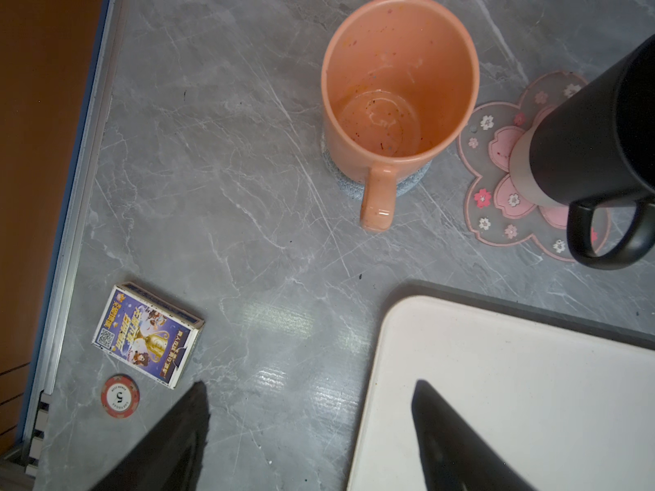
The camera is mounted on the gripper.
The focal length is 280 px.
Checking: how far is the surface at column 211, row 167 from the surface at column 587, row 296? No need to be exact.
Answer: ~359 millimeters.
How much distance separates the camera from the surface at column 587, row 296? No need to be exact.
Answer: ~256 millimeters.
So how far away from us is the surface at column 341, row 314 in this picture? No need to be exact.
Answer: ~261 millimeters.
please estimate depth for the surface at column 197, row 295
No need to be exact.
Answer: ~265 millimeters.
How far is the surface at column 147, row 185 from me, looking through this camera? No need to be exact.
Answer: ~265 millimeters.
Compute the depth of the surface at column 10, row 250 in camera coordinates. No need to be exact.
Answer: ~268 millimeters.
